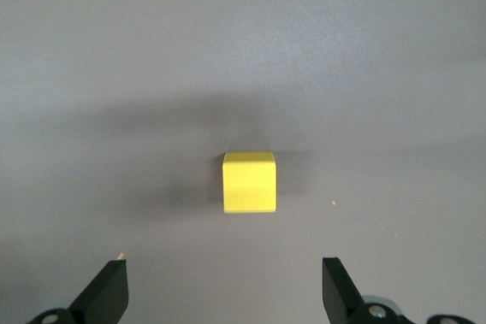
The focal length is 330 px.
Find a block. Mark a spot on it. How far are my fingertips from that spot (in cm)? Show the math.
Where the fingertips would meet: at (225, 264), depth ≈ 16.4 cm
Block: at (248, 182), depth ≈ 31.0 cm
Ahead = object depth - fingertip depth = 31.0 - 16.4 = 14.6 cm
Right of the fingertips ≈ 1.2 cm
Down from the fingertips ≈ -2.4 cm
Straight-line distance = √(ahead² + right² + down²) = √(14.6² + 1.2² + (-2.4)²) = 14.8 cm
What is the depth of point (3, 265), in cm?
37.8
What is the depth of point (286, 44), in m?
0.33
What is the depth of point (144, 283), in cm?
38.3
